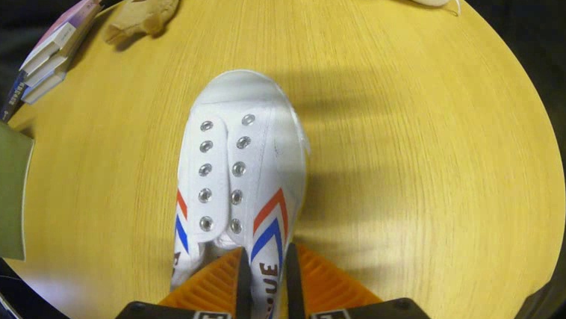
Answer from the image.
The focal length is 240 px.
What's the depth to the table at pixel (422, 172), in inches? 6.4
What's the depth to the brown plush at pixel (153, 4), in inches? 9.9
What's the depth to the point at (290, 256), in inches? 5.0
